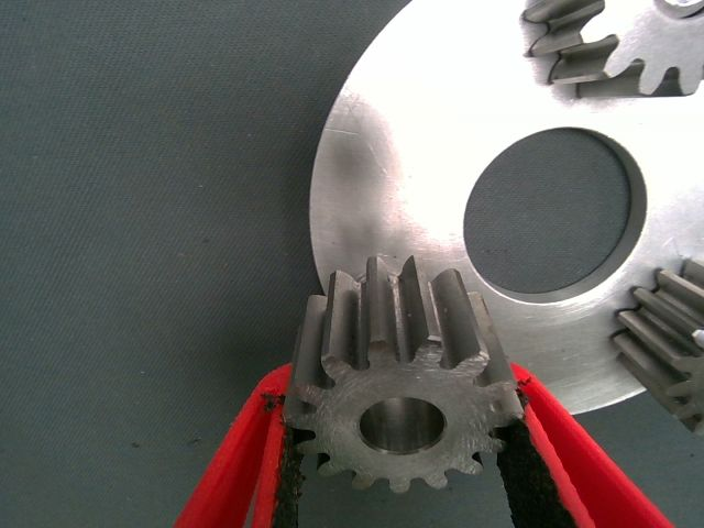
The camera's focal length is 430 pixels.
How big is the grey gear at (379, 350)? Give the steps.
Actual size ≈ 4.6 cm
Edge pixels: (350, 276), (434, 487)
Size in the image = √((434 − 350)² + (487 − 276)²) = 227 px
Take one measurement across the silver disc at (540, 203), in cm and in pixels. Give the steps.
Actual size ≈ 10.5 cm
Edge pixels: (335, 102), (672, 268)
Size in the image = √((672 − 335)² + (268 − 102)²) = 376 px
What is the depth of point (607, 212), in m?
0.123
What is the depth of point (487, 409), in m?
0.073
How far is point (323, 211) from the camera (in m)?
0.117
